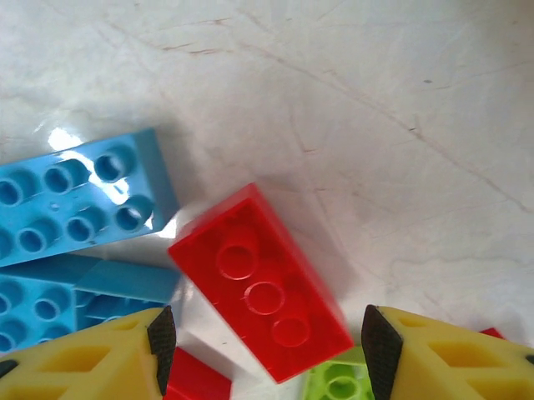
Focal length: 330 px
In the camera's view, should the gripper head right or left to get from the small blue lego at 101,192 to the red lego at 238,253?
right

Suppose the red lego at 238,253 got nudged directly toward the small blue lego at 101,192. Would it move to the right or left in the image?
left

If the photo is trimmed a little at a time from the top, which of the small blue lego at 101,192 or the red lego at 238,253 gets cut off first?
the small blue lego

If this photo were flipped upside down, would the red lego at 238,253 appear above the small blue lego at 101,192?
yes

